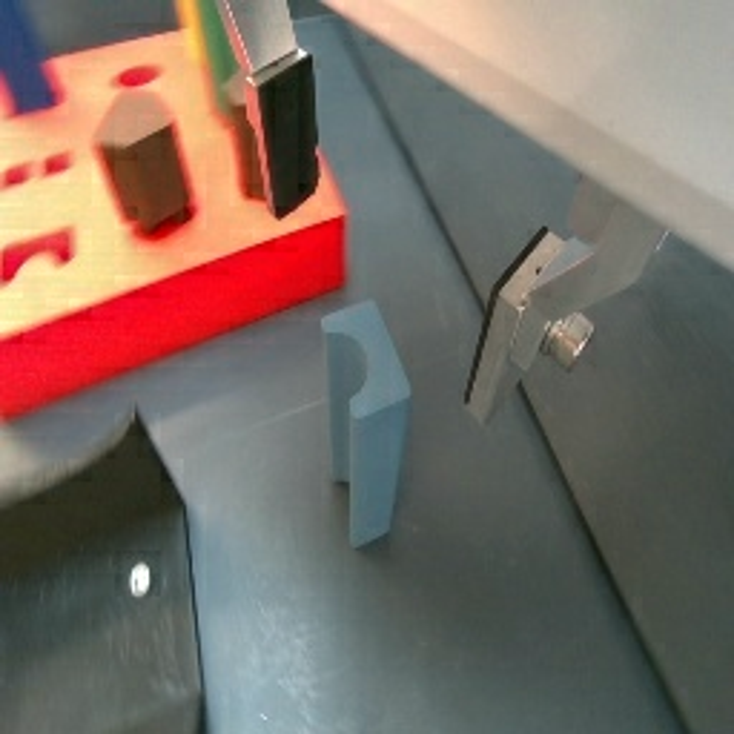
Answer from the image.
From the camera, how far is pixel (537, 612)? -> I'd estimate 22.6 cm.
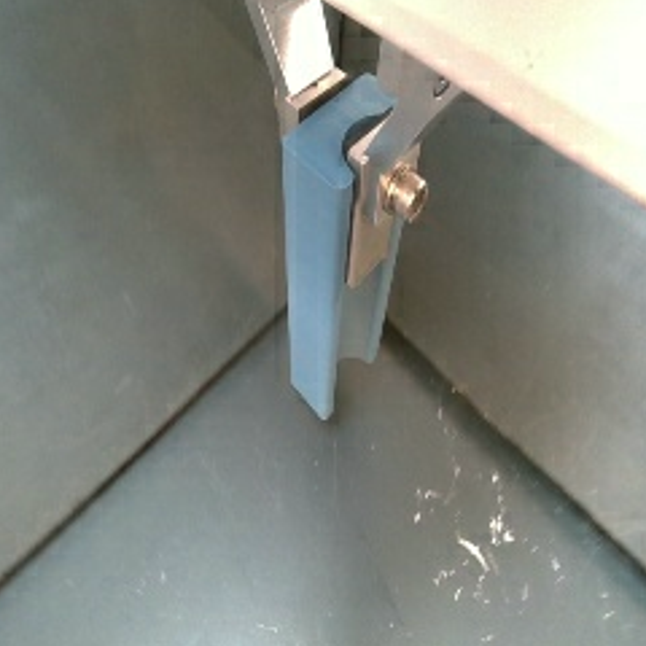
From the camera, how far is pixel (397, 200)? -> I'd estimate 11.9 cm.
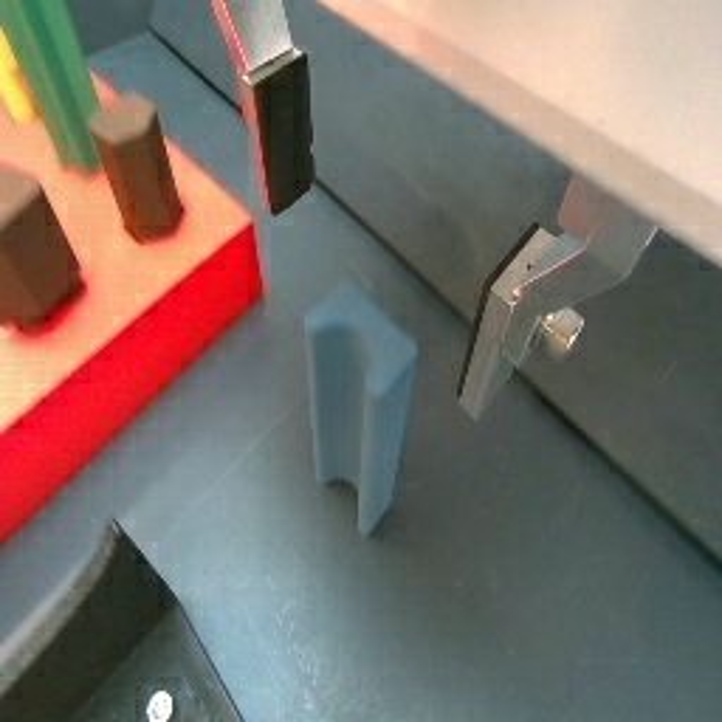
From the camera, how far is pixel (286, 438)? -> I'd estimate 25.5 cm.
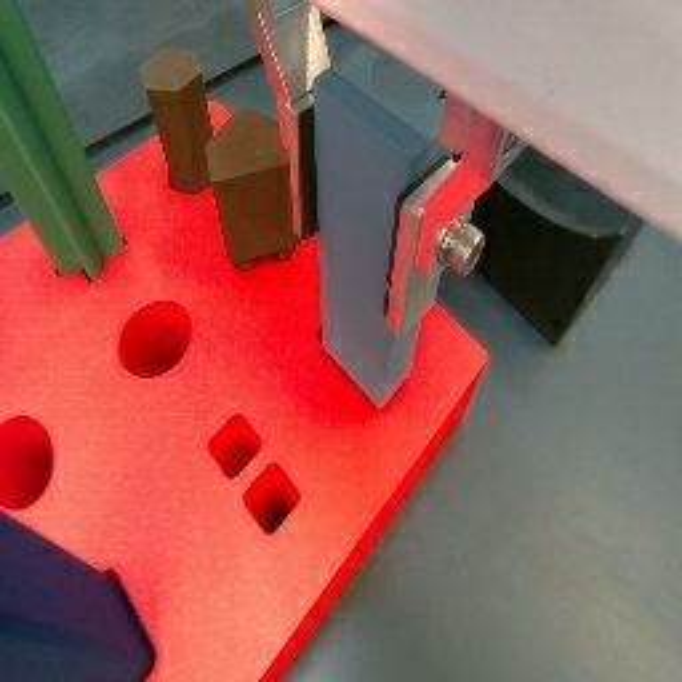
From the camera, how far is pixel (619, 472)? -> I'd estimate 22.9 cm.
